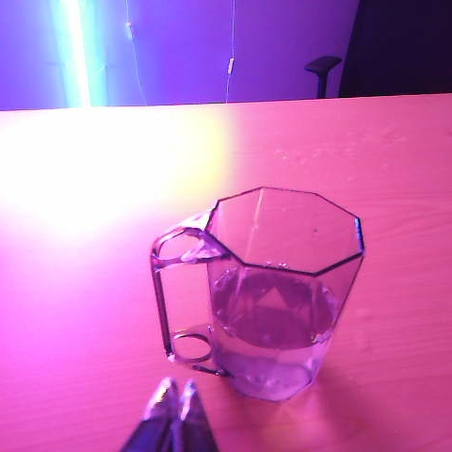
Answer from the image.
left or right for the mug at <285, 282> Right
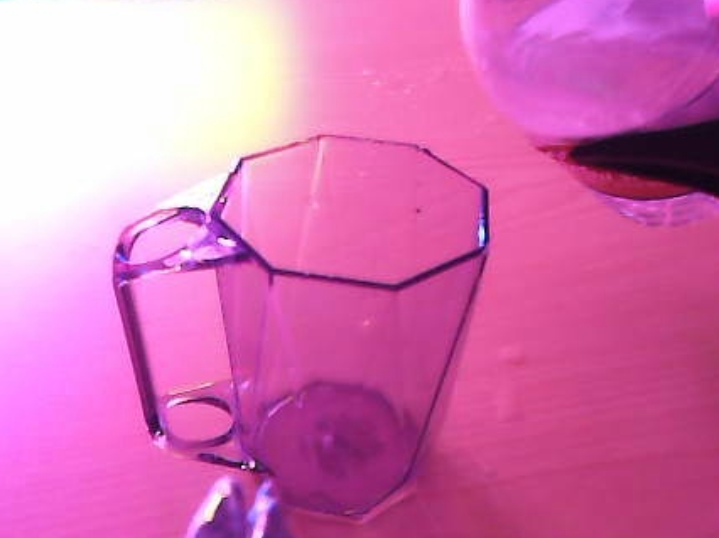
left or right for the mug at <351, 306> Right
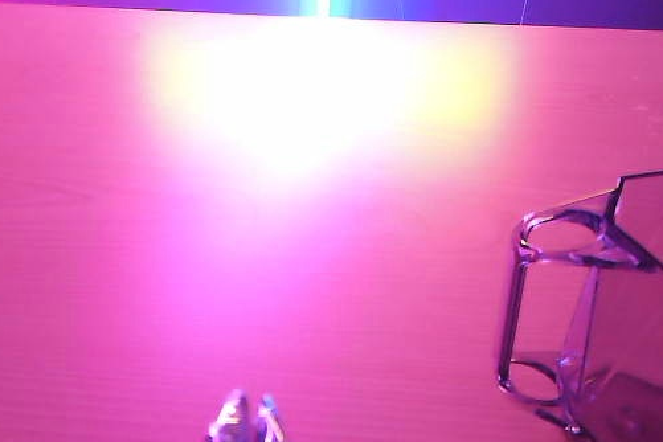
left or right for the mug at <616, 336> Right
